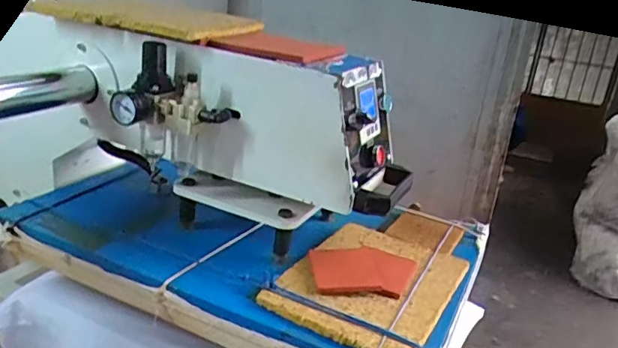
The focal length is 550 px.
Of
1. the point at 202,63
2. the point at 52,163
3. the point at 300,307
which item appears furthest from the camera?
the point at 52,163

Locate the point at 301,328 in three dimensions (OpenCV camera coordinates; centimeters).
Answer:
(-0.8, 16.5, 58.5)

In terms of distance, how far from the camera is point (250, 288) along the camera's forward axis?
630 millimetres

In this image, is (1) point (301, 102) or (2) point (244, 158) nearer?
(1) point (301, 102)

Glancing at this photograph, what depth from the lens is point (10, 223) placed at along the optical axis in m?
0.731

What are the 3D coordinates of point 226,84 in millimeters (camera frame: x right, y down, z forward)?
(-101, -109, 665)

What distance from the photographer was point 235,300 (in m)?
0.621

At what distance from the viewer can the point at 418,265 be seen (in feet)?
2.383

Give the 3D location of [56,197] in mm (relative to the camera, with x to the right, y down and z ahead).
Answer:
(-376, 35, 812)

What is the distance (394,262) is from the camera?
71.6 cm

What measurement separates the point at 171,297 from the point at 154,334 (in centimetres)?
11.4

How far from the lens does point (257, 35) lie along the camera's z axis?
0.801m

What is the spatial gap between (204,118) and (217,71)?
5.9 centimetres

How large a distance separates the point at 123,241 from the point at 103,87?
0.214 m

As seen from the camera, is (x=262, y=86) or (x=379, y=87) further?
(x=379, y=87)

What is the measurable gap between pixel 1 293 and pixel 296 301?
65.1cm

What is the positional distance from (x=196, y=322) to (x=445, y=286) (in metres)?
0.311

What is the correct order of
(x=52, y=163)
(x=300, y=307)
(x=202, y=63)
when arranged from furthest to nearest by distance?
(x=52, y=163), (x=202, y=63), (x=300, y=307)

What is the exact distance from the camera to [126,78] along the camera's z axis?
0.733 metres

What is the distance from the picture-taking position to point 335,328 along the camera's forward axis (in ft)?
1.893

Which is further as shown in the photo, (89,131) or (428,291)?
(89,131)

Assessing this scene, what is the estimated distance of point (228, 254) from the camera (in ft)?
2.496

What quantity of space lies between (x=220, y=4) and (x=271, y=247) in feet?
3.844
